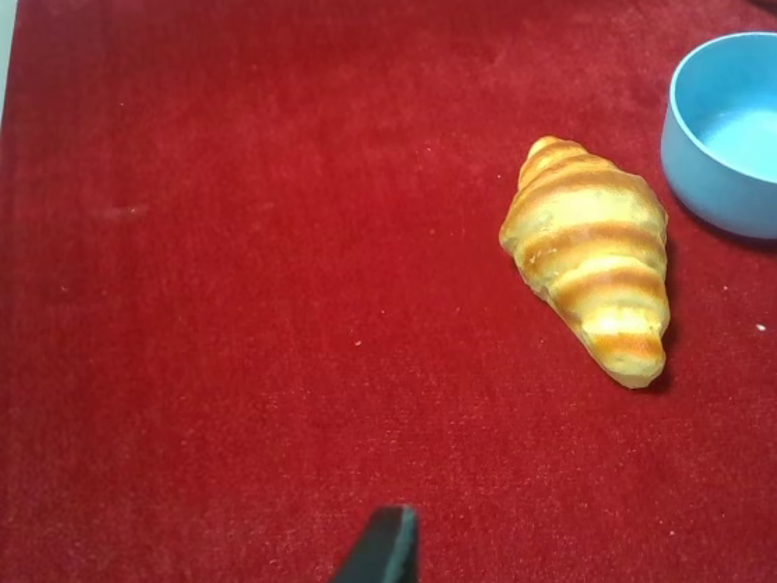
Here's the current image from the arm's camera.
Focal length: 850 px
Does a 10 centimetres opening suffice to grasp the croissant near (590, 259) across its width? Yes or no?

Yes.

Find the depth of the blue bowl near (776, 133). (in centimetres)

It's about 46.0 centimetres away.

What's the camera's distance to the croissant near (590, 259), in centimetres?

Roughly 37.8 centimetres.

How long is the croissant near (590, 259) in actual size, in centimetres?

10.8 centimetres end to end.

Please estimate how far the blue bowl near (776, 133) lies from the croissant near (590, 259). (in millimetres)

Roughly 156 millimetres.

